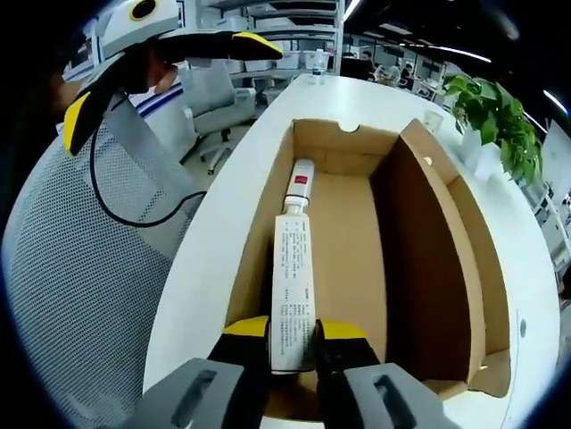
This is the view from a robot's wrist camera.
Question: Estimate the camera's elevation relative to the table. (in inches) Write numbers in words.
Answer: Seven inches

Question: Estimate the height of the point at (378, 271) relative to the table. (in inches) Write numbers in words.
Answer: Zero inches

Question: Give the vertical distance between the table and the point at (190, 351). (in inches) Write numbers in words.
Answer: Zero inches

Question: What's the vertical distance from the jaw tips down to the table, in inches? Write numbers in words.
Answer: Two inches

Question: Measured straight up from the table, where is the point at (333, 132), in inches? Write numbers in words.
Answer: Three inches

